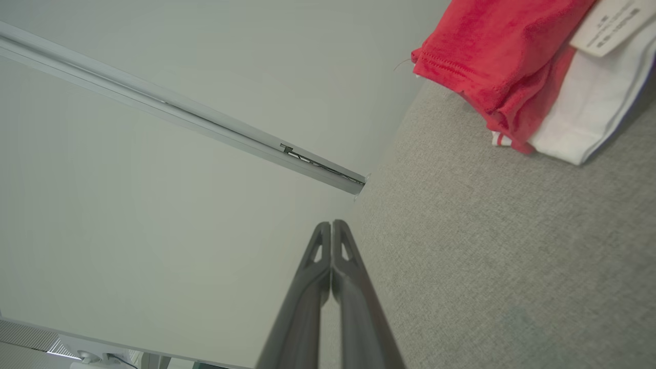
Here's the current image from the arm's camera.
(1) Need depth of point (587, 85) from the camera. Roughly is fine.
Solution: Around 0.12 metres
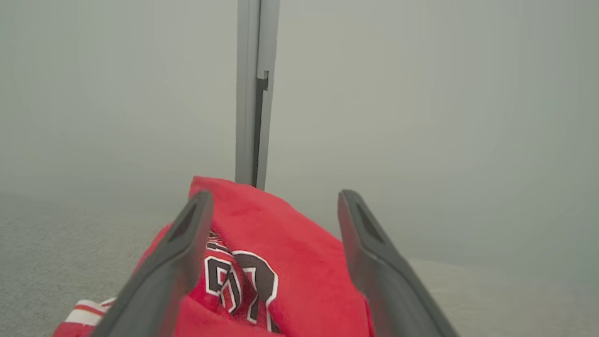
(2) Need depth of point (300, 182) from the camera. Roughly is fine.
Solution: Around 0.65 metres
